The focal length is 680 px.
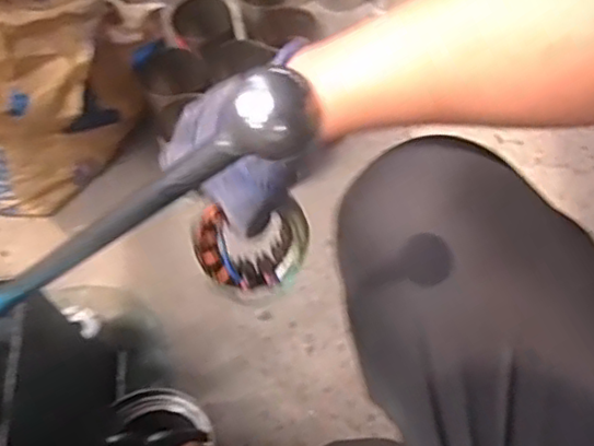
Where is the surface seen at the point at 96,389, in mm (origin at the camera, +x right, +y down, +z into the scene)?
(-208, 178, 753)

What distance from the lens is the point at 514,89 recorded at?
31.6cm

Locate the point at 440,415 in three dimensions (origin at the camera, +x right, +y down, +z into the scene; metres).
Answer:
(0.086, 0.115, 0.395)

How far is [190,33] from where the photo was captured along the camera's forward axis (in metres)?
1.047

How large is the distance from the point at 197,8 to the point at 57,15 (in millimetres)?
233

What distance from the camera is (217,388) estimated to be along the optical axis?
2.796 feet

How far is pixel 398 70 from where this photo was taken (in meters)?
0.341

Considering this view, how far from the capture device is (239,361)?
874mm

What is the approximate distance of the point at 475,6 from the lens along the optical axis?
0.310 m

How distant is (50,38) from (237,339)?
0.422 meters

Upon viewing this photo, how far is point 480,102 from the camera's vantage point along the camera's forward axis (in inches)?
13.09

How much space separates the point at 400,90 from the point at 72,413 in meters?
0.515

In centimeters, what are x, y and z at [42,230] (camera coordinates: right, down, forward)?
(-34.6, 1.1, 99.6)

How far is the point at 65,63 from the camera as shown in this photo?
839mm

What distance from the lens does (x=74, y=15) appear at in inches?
34.88

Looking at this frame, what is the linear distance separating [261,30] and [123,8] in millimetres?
196

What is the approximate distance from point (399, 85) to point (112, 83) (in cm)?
70.2

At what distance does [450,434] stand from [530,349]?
0.237 feet
